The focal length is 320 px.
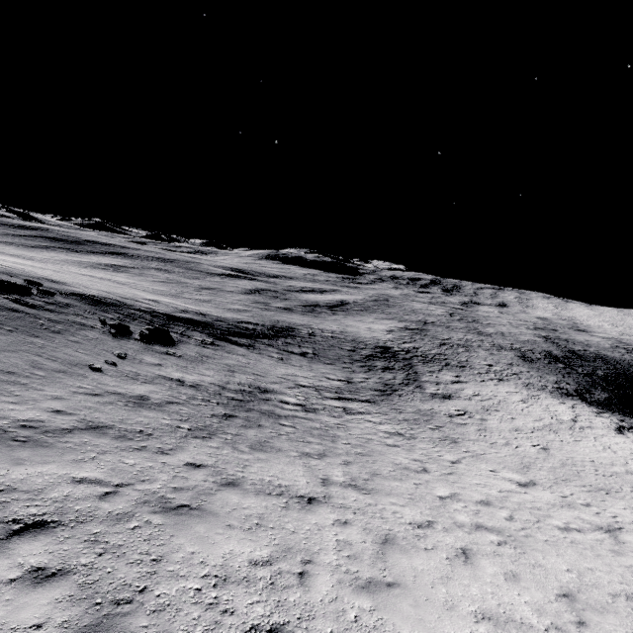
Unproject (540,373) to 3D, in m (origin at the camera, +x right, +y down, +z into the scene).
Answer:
(29.93, 7.60, 42.28)

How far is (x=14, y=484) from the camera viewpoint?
5.82 meters

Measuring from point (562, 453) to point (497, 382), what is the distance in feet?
54.4

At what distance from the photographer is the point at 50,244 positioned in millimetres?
75938

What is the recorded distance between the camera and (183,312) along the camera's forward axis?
33.3 metres

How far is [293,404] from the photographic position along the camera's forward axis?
18297mm

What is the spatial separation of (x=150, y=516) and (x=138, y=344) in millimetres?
15004

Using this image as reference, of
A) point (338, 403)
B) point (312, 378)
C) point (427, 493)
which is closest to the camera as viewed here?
point (427, 493)

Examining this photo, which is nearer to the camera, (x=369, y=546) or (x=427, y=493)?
(x=369, y=546)

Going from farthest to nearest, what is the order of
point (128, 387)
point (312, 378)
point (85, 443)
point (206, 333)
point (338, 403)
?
point (206, 333) > point (312, 378) > point (338, 403) > point (128, 387) > point (85, 443)

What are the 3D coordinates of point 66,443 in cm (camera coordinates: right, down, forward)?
(-600, 305, 760)

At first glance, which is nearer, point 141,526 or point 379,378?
point 141,526

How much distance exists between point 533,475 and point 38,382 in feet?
70.3

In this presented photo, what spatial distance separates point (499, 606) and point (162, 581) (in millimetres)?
6558

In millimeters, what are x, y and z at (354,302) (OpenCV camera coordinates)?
(9422, -3549, 78312)

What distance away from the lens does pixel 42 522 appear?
520cm

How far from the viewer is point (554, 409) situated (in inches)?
1112

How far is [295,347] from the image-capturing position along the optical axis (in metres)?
33.5

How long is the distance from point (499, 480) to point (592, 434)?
15.1 meters

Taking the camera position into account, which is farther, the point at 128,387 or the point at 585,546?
the point at 128,387

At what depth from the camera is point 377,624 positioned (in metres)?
5.23

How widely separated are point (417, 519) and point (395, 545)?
193 centimetres

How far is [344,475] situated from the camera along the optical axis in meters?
11.1
